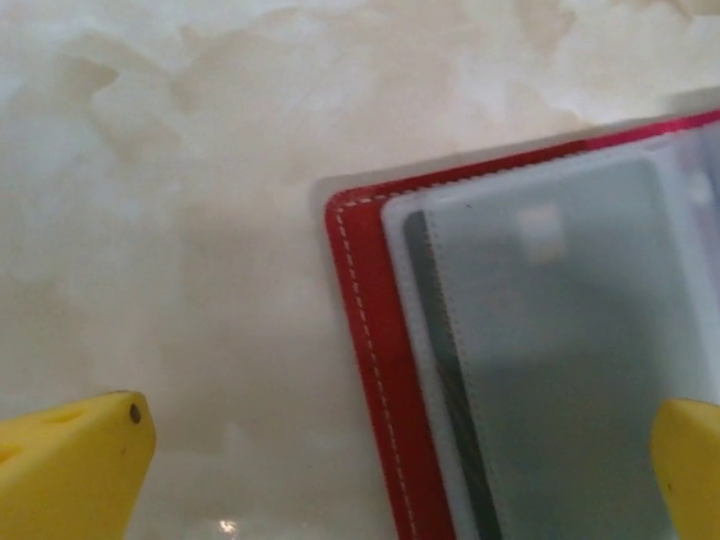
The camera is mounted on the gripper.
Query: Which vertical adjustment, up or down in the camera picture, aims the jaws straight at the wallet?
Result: Up.
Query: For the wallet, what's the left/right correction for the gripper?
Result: 28 mm right.
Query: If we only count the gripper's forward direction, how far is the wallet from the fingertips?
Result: About 16 mm.
